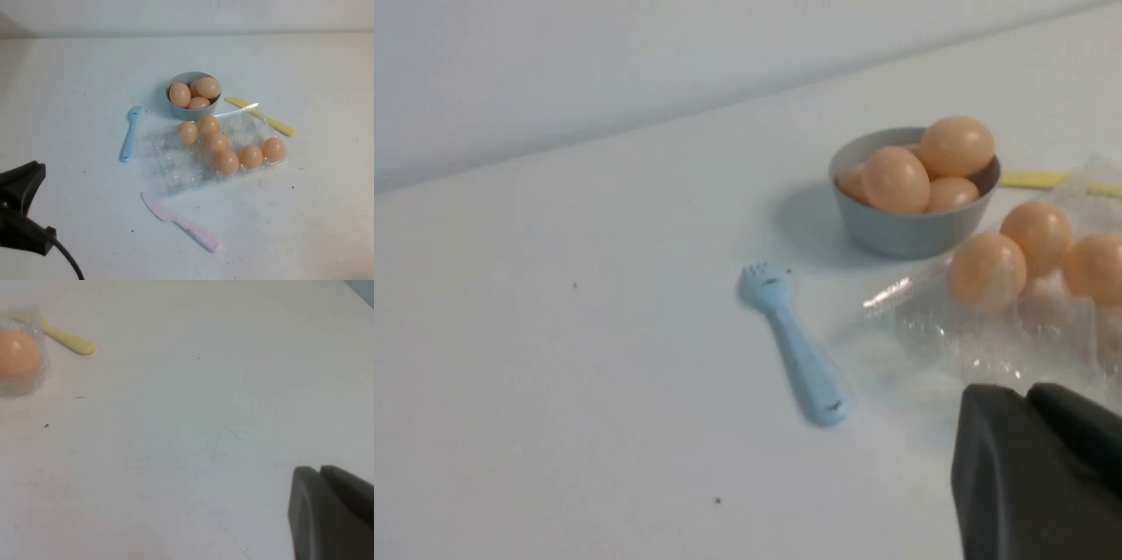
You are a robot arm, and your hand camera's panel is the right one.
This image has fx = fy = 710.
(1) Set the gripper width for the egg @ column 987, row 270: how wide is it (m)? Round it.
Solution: 0.04m
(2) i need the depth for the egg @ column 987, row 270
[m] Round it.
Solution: 0.41m
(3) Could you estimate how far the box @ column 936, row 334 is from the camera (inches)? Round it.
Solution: 17in
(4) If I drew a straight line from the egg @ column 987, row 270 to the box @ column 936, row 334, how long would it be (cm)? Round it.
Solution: 6cm
